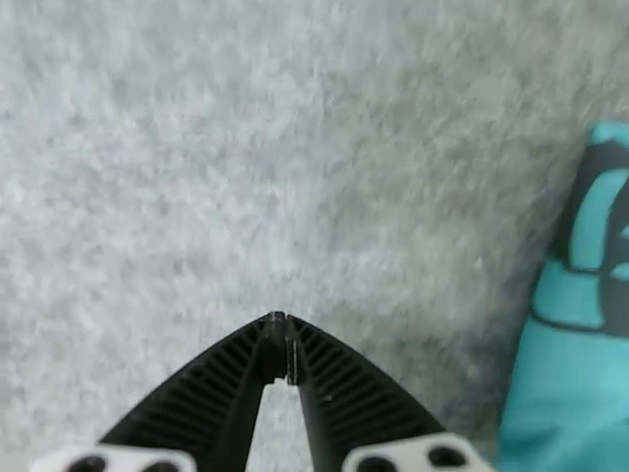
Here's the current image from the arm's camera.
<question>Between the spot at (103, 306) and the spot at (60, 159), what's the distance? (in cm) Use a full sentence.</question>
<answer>The spot at (103, 306) and the spot at (60, 159) sit about 5.4 centimetres from each other.</answer>
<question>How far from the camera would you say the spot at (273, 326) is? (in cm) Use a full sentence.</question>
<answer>Seen from the camera, the spot at (273, 326) lies at a depth of 11.9 centimetres.</answer>
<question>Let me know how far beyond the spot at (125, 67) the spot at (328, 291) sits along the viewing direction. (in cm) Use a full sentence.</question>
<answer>With the spot at (125, 67) set to zero depth, the spot at (328, 291) sits at 3.2 centimetres.</answer>
